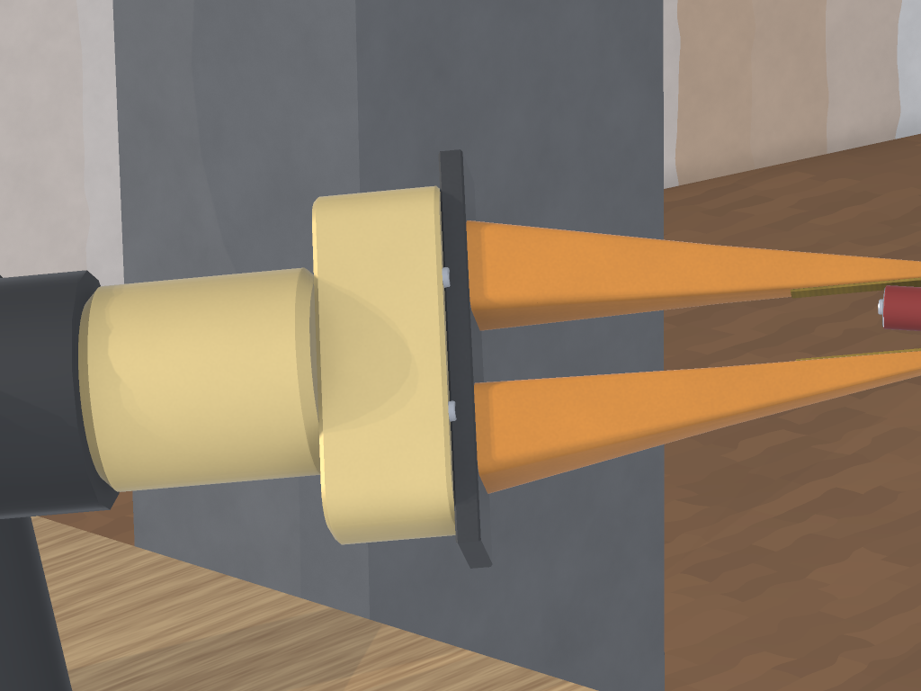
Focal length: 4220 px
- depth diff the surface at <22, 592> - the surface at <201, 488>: -163 centimetres.
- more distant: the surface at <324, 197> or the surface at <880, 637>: The surface at <880, 637>.
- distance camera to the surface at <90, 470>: 101 centimetres.
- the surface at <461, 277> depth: 102 centimetres.
